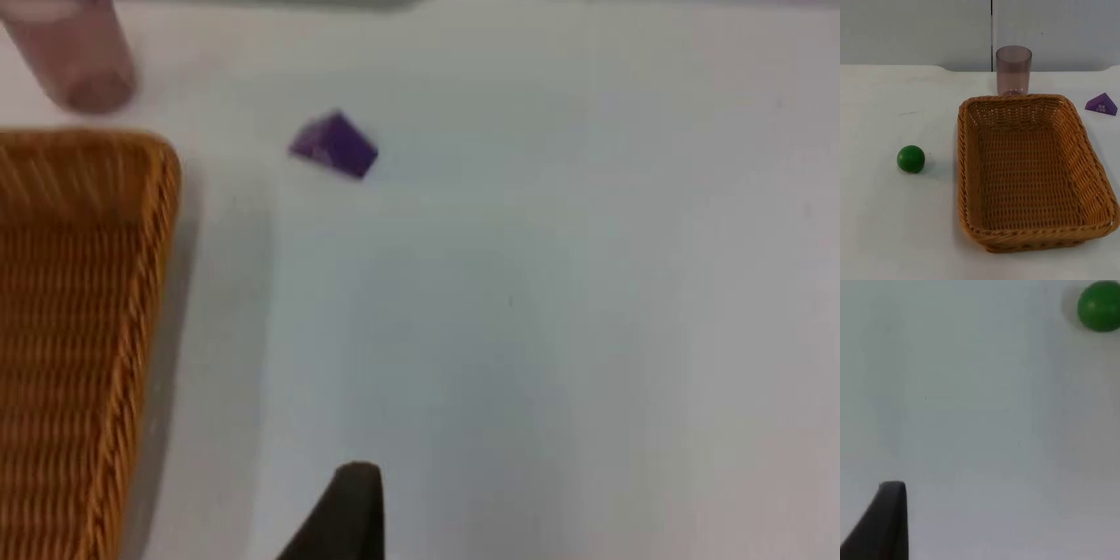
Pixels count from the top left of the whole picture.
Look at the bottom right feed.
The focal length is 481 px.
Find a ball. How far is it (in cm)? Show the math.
Location: (1104, 305)
Opposite edges: (1102, 280), (1107, 331)
Span in pixels = √((1107 − 1102)² + (331 − 280)²) = 51 px
Physical span ≈ 4.4 cm
Depth = focal length × physical span / span in pixels = 481 × 4.4 / 51 = 41.5 cm
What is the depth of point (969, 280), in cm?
45.4
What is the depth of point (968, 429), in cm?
41.0
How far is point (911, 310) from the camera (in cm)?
44.2
